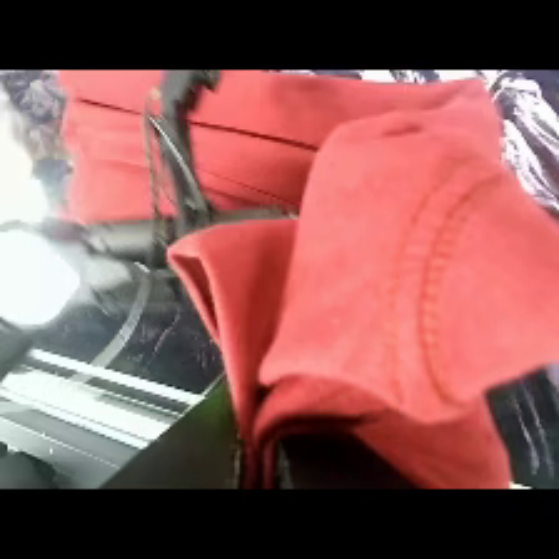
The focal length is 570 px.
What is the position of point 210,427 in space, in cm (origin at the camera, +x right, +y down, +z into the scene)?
(-0.7, 2.5, 12.2)

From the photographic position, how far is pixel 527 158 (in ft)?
1.139

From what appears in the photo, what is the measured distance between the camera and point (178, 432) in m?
0.121

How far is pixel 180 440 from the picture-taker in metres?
0.114

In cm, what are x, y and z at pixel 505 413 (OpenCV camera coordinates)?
(18.1, 7.1, 39.5)

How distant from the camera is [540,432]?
15.23 inches

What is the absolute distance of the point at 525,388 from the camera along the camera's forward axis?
0.383 metres

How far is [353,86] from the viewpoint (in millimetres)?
383

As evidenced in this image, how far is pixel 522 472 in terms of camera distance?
0.400 m

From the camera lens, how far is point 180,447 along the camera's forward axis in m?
0.111

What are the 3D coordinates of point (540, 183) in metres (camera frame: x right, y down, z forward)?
(0.180, -0.077, 0.348)

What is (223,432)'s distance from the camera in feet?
0.394
